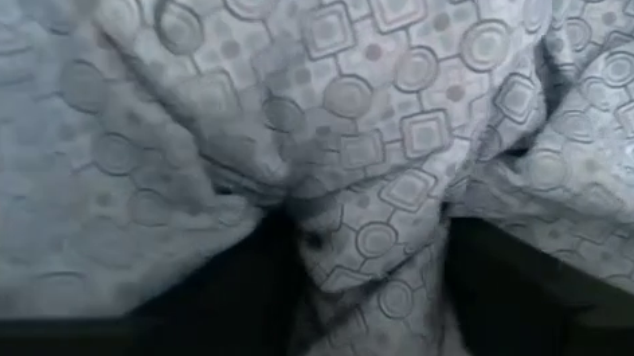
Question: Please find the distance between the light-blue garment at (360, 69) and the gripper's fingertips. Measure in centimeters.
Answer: The light-blue garment at (360, 69) is 4.8 cm away.

